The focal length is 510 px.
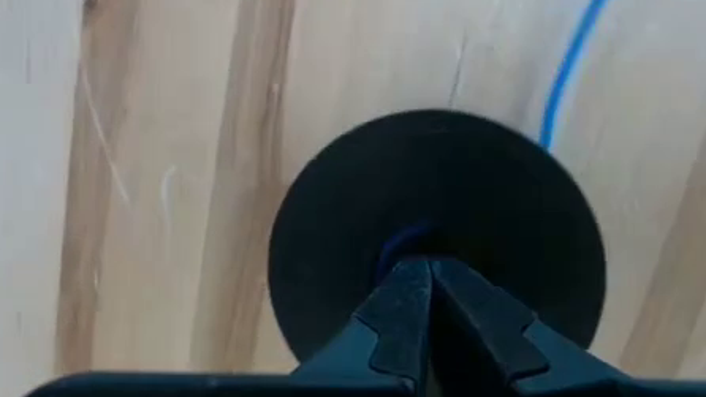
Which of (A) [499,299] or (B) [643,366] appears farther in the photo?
(B) [643,366]

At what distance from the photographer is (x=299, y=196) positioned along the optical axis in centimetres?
11.9

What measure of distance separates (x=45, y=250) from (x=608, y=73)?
0.518 feet

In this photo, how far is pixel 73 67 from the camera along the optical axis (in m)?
0.140

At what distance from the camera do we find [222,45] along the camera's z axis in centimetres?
13.2

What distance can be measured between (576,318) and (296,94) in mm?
86

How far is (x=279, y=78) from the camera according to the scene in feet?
0.430

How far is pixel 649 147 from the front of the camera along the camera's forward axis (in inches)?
4.69

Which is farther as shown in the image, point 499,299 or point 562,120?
point 562,120

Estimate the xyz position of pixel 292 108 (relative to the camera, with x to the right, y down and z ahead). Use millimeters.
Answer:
(-15, -23, 132)

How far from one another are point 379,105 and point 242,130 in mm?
36

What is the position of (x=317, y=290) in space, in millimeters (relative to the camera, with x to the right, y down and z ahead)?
(-8, 21, 118)

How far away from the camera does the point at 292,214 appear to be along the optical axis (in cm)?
11.9

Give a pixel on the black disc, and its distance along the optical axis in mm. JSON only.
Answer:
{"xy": [437, 249], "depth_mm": 111}

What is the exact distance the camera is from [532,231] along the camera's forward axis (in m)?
0.109

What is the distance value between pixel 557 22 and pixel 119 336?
14.4 cm

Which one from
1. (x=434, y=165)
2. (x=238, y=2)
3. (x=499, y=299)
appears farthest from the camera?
(x=238, y=2)

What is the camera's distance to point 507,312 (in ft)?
0.246
